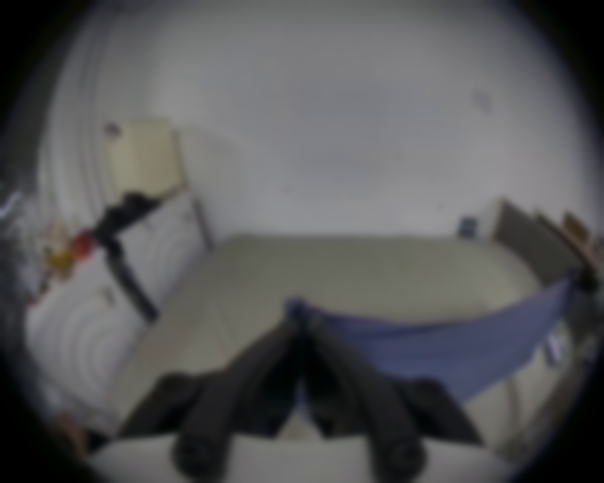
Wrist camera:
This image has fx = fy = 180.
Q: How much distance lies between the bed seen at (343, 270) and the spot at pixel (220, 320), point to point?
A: 541 millimetres
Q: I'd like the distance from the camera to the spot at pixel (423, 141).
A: 756 millimetres
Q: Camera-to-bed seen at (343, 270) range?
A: 770 millimetres
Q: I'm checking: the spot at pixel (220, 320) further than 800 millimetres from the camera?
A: no
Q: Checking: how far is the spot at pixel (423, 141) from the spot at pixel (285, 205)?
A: 917 millimetres
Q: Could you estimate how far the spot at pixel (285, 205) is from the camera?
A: 1064 millimetres
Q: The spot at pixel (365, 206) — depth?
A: 1004 millimetres
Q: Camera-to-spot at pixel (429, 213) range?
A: 958 millimetres
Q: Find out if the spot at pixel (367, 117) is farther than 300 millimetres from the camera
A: yes
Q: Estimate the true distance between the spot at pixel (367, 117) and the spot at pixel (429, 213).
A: 703 millimetres
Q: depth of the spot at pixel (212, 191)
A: 1063 millimetres
